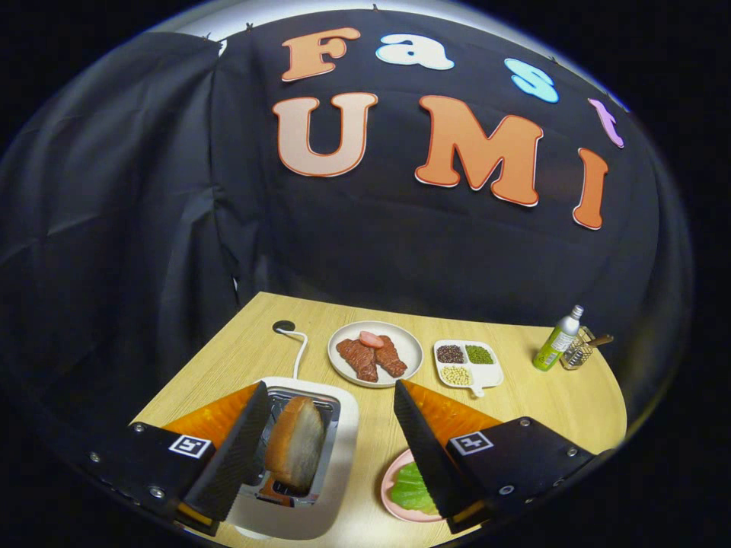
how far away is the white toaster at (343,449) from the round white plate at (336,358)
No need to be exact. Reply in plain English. Measured in 3D, the distance from the round white plate at (336,358) to the white toaster at (343,449) is 301mm.
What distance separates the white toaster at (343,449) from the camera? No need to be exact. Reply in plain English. The distance from the camera to the white toaster at (343,449) comes out to 153mm.
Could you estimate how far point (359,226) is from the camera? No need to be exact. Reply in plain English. From the lens, point (359,226) is about 716mm away.
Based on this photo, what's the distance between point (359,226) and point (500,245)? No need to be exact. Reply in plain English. The direct distance between point (359,226) and point (500,245) works out to 417mm.
